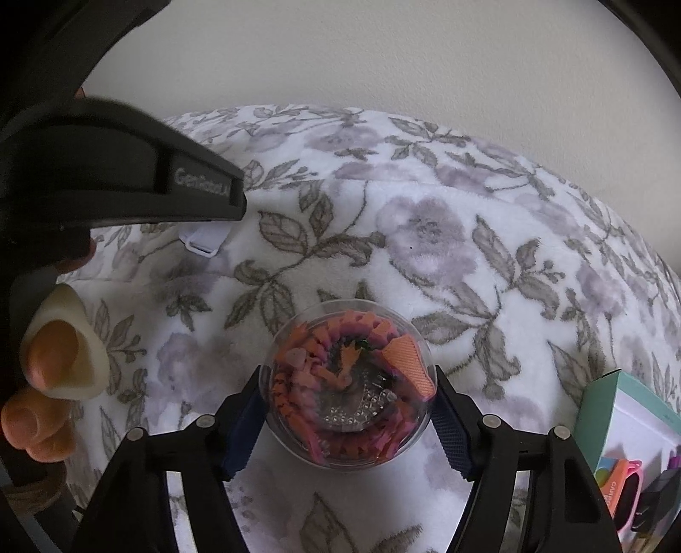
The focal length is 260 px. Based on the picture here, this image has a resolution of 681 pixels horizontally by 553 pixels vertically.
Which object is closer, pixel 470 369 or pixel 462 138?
pixel 470 369

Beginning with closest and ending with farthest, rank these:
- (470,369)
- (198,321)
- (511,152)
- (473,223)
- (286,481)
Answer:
(286,481) → (470,369) → (198,321) → (473,223) → (511,152)

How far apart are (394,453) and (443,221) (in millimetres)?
144

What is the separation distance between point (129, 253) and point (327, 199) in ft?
0.610

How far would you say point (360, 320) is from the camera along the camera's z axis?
0.100 metres

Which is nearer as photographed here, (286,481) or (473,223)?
(286,481)

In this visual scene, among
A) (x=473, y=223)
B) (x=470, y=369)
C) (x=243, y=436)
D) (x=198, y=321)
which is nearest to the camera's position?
(x=243, y=436)

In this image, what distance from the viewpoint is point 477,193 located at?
0.580ft

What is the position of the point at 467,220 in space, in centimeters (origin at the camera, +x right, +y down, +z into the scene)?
(8.5, -5.5, 16.2)

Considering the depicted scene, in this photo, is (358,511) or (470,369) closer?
(358,511)

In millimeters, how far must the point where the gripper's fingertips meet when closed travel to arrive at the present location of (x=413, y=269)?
69

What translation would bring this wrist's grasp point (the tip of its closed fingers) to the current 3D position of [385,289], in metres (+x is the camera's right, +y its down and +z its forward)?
(0.021, -0.042, 0.013)

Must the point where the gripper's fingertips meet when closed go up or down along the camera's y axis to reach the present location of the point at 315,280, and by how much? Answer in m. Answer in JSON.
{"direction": "up", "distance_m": 0.047}

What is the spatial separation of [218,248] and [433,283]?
0.453ft

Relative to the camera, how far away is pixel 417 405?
0.280 feet

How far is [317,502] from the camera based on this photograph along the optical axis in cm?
9.2

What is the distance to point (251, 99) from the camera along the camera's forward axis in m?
0.326

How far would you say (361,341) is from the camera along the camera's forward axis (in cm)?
9.7

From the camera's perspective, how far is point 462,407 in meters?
0.080

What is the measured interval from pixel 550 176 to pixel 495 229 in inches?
5.86

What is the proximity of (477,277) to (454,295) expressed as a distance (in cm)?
2.1

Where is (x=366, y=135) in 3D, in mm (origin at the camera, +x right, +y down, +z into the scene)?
(22, -167, 227)

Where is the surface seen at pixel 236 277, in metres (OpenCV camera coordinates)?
(-0.067, -0.013, 0.151)

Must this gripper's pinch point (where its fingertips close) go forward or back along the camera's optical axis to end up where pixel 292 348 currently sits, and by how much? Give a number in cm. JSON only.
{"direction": "back", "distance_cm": 2.8}

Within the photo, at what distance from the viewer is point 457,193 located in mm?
173

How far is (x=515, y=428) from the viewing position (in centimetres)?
10.0

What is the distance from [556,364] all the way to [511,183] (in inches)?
6.40
